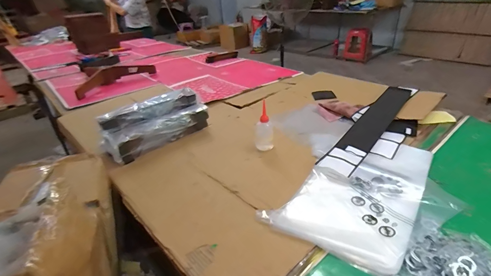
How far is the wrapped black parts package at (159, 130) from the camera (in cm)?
100.3
